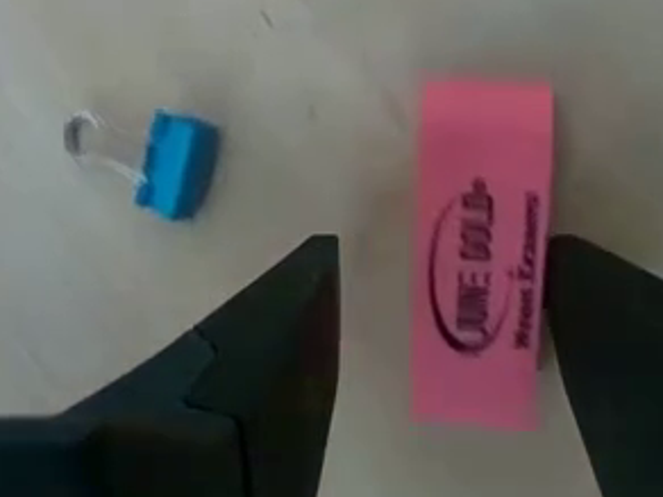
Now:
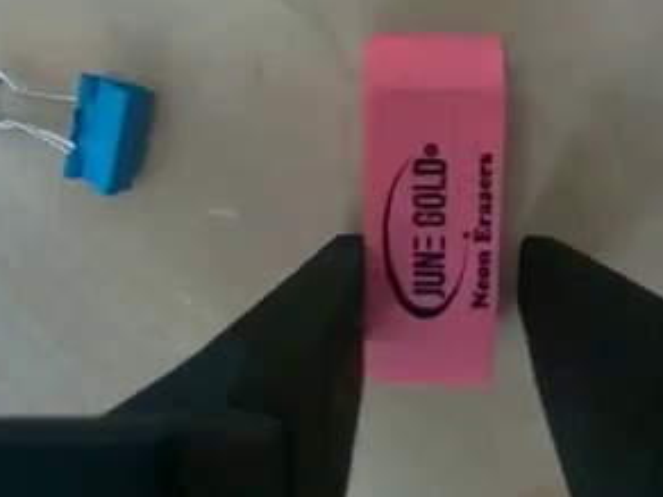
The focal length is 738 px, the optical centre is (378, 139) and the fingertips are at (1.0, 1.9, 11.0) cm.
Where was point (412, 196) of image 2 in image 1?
[459, 229]
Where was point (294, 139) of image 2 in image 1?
[342, 173]
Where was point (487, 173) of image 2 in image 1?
[532, 213]
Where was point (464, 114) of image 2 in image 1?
[512, 151]
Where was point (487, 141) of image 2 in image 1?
[533, 180]
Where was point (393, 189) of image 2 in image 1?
[441, 222]
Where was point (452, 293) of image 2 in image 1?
[496, 331]
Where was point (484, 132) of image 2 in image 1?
[531, 171]
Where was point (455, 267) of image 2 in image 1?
[499, 305]
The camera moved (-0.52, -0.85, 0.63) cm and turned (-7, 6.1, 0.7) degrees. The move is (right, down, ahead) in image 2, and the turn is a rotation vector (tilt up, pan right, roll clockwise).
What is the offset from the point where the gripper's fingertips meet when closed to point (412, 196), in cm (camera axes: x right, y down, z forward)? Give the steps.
Same point in image 1: (459, 229)
Lens distortion: small
With the camera's turn undone = (459, 229) rotated by (7, -6.1, -0.7) degrees = (380, 138)
Parallax in y = 138 - 196 = -58 px
Pixels from centre = 138 - 139 = -1 px
Depth = (focal length * move down - pixels from centre * move ahead) / parallax = (738 * (-0.85) - (-1) * 0.63) / (-58) = (-627.3 - (-0.63)) / (-58) = -626.67 / (-58) = 10.8 cm
Right of the camera = (x - centre x) * depth / focal length = (412 - 378) * 10.8 / 738 = 0.5 cm
Down from the camera = (y - centre y) * depth / focal length = (196 - 139) * 10.8 / 738 = 0.8 cm
Offset = (right, down, depth) - fingertips = (0.5, 0.8, 10.8) - (1.0, 1.9, 11.0) = (-0.5, -1.1, -0.2) cm
Between the fingers? maybe
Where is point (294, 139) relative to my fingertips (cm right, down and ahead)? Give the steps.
Same point in image 1: (342, 173)
Lens distortion: small
With the camera's turn undone = (342, 173) rotated by (7, -6.1, -0.7) degrees = (262, 83)
Parallax in y = 83 - 139 = -56 px
Pixels from centre = 83 - 139 = -56 px
Depth = (focal length * move down - pixels from centre * move ahead) / parallax = (738 * (-0.85) - (-56) * 0.63) / (-56) = (-627.3 - (-35.28)) / (-56) = -592.02 / (-56) = 10.6 cm
Right of the camera = (x - centre x) * depth / focal length = (294 - 378) * 10.6 / 738 = -1.2 cm
Down from the camera = (y - centre y) * depth / focal length = (139 - 139) * 10.6 / 738 = 0.0 cm
Offset = (right, down, depth) - fingertips = (-1.2, 0.0, 10.6) - (1.0, 1.9, 11.0) = (-2.2, -1.9, -0.4) cm
Between the fingers? no
